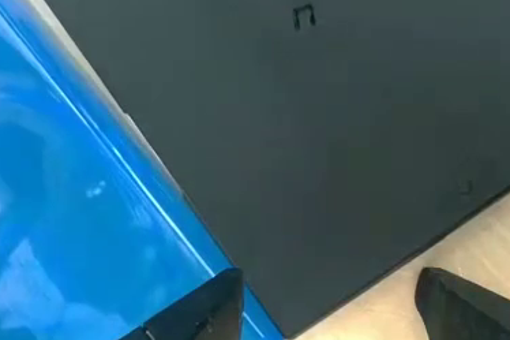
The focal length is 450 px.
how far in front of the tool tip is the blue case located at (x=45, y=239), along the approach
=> Approximately 4.8 cm.
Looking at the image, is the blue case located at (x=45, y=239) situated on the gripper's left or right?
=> Left.
